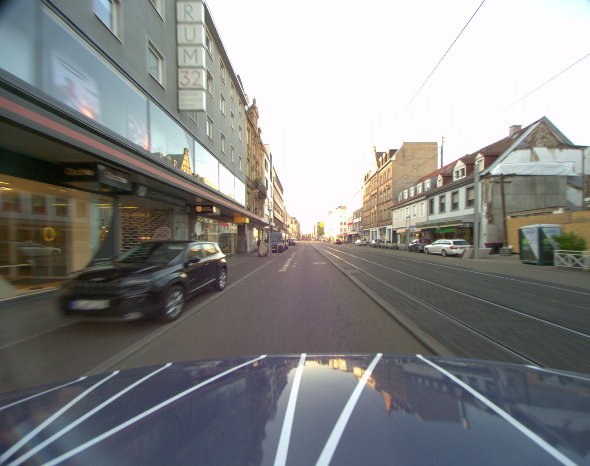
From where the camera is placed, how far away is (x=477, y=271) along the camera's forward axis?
10244 mm

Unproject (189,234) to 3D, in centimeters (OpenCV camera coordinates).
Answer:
(-594, 10, 1296)

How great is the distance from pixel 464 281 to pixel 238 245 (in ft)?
59.6

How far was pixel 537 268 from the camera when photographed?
11656mm

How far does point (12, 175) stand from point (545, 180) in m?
32.0

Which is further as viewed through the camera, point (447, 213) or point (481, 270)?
point (447, 213)

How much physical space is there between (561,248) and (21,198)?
2255 centimetres

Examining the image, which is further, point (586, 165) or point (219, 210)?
point (586, 165)

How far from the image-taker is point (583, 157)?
64.1 feet

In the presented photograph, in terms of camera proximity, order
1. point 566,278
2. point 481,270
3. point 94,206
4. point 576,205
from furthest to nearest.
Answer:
1. point 576,205
2. point 481,270
3. point 566,278
4. point 94,206

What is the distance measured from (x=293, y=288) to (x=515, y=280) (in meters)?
8.11

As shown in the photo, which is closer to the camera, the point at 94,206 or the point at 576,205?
the point at 94,206

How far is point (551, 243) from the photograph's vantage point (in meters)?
11.7

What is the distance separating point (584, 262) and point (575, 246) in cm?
128

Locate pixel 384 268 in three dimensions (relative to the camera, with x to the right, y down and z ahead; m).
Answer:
(4.60, 1.85, 11.22)

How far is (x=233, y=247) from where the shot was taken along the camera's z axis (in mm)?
21504

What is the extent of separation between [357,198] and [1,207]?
224ft

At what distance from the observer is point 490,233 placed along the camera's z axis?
19.4m

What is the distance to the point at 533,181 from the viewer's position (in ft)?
63.4

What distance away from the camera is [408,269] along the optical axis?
10823 millimetres

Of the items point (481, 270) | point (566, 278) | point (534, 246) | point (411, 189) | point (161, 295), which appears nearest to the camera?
point (161, 295)

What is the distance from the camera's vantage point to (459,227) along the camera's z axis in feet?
78.4

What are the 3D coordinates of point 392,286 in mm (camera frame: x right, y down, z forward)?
(3171, 1759, 7126)
